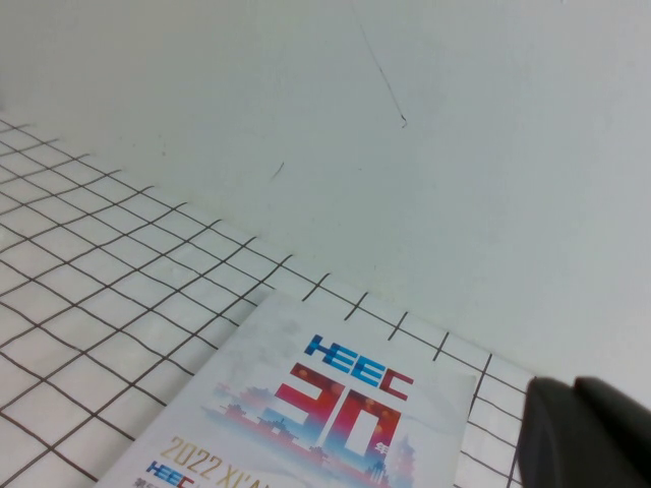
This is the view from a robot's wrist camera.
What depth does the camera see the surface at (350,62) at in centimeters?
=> Roughly 56.3 centimetres from the viewpoint.
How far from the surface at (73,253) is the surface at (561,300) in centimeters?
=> roughly 45.2 centimetres
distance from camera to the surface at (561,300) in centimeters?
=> It's roughly 58.4 centimetres from the lens.
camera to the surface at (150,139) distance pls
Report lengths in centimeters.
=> Estimated at 70.5 centimetres.
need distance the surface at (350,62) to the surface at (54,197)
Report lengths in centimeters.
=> Looks like 32.4 centimetres.
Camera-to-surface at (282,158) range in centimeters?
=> It's roughly 64.2 centimetres from the lens.
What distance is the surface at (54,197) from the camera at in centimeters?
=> 62.6 centimetres or so.
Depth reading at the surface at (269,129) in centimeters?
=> 63.4 centimetres from the camera.
